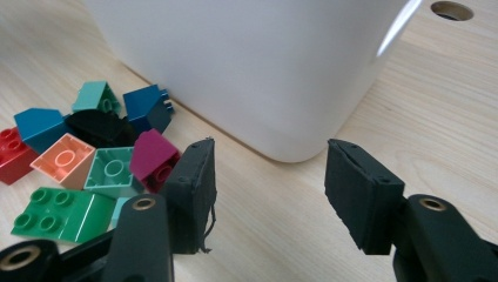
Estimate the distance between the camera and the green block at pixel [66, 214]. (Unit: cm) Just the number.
16.1
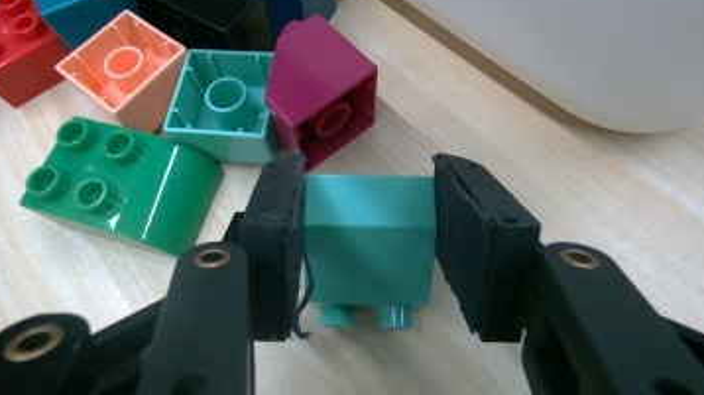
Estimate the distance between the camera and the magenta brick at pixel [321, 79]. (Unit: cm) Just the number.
12.1
